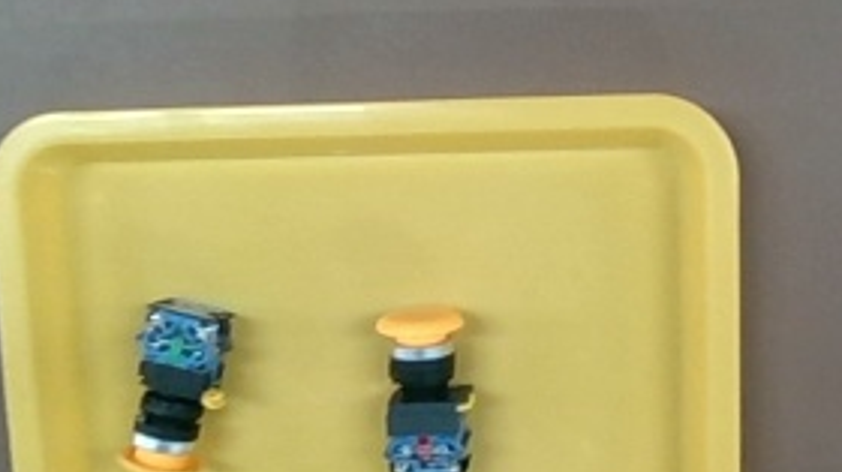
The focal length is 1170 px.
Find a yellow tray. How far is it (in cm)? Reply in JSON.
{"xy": [572, 217], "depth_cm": 53.7}
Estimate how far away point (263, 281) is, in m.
0.546
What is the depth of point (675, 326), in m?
0.543
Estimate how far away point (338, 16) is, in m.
0.527
